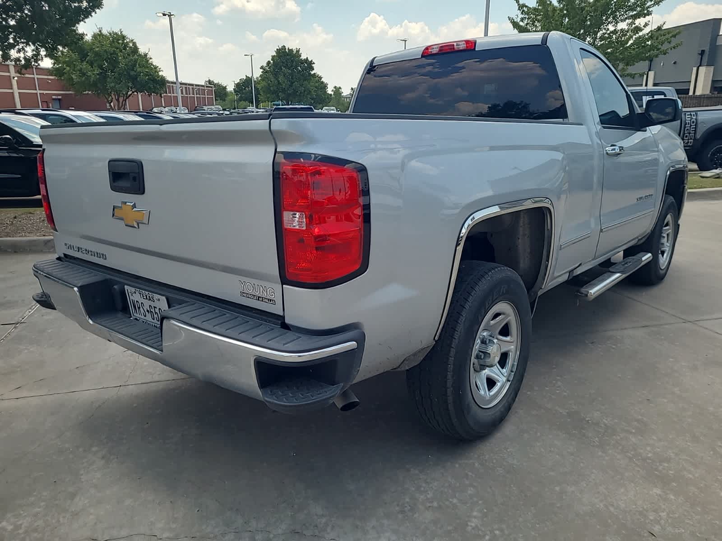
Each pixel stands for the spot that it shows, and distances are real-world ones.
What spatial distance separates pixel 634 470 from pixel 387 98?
2909 millimetres

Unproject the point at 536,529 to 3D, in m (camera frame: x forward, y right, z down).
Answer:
(2.18, 0.69, 1.03)

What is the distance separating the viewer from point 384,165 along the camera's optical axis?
6.57 feet

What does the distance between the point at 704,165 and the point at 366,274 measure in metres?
14.2

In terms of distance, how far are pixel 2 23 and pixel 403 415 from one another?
13080 millimetres

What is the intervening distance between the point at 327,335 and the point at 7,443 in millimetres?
2015

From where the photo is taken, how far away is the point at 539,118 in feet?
11.7

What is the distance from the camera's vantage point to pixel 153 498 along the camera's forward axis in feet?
7.88

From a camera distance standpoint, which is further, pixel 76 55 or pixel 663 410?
pixel 76 55

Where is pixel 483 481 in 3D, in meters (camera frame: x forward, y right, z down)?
(2.48, 0.55, 0.95)

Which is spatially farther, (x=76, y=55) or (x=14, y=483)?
(x=76, y=55)

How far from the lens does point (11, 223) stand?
25.3 ft

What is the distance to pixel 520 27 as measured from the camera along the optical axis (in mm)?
19438

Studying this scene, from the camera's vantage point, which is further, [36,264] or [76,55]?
[76,55]

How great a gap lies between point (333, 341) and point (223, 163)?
772mm

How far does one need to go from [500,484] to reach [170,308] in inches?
64.8

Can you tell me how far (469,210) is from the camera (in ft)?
7.64

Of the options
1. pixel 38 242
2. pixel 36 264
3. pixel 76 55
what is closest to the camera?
pixel 36 264

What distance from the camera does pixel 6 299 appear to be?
5062 mm

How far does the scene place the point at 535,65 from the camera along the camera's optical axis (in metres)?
3.56

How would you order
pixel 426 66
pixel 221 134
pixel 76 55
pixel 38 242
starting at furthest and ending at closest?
pixel 76 55
pixel 38 242
pixel 426 66
pixel 221 134

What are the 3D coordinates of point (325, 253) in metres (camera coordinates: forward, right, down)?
(1.88, -0.12, -0.06)

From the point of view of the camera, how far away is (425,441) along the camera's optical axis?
2807 mm
